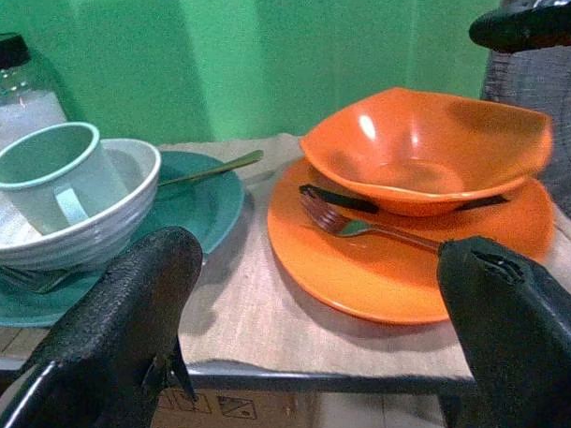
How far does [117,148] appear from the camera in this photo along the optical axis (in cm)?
35.0

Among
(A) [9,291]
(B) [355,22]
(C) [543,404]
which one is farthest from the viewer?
(B) [355,22]

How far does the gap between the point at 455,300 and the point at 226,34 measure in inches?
17.02

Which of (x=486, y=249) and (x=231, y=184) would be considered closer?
(x=486, y=249)

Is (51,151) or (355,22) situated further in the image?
(355,22)

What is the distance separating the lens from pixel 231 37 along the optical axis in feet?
1.45

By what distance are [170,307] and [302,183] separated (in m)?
0.30

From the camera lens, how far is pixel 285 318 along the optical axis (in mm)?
260

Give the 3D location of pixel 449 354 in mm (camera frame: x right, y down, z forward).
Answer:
(98, 84, 226)

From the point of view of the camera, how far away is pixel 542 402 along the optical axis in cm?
6.3

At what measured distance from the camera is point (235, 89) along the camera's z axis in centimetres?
47.9

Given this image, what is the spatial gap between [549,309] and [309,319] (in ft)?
0.66

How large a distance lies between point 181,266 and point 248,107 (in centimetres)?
42.9

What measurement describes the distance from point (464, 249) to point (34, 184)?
26.9 cm

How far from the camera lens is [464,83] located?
452 mm

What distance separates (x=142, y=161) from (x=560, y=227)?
0.35m

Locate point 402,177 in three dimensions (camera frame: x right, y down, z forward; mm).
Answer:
(112, -35, 364)

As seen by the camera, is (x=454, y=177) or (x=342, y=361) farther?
(x=454, y=177)

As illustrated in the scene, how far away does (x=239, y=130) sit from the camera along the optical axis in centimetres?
51.1

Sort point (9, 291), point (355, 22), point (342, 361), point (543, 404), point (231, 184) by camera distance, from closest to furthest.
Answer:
point (543, 404)
point (342, 361)
point (9, 291)
point (231, 184)
point (355, 22)

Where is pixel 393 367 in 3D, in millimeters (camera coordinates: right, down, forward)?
(64, 91, 224)

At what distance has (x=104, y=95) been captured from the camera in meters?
0.50

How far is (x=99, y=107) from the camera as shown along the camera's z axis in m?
0.51
